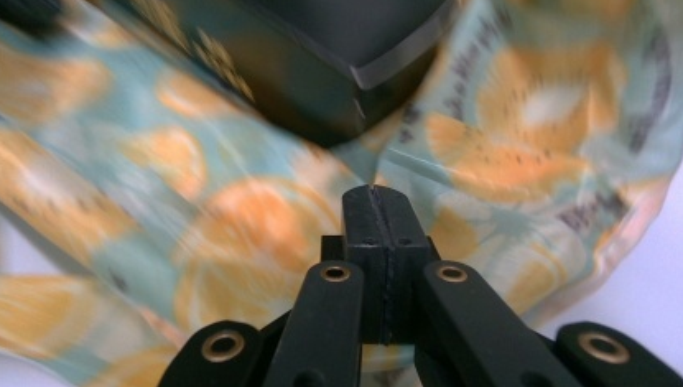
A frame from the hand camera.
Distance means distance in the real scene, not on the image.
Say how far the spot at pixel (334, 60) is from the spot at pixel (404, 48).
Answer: Estimated: 2.0 centimetres.
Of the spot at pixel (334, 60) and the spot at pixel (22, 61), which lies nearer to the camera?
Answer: I'd say the spot at pixel (334, 60).
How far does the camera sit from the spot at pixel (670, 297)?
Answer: That's 12.7 centimetres.
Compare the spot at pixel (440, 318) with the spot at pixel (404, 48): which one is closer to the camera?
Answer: The spot at pixel (440, 318), by the look of it.
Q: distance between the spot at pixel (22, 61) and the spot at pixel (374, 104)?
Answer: ~14.2 centimetres
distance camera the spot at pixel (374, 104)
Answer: The depth is 10.3 centimetres.
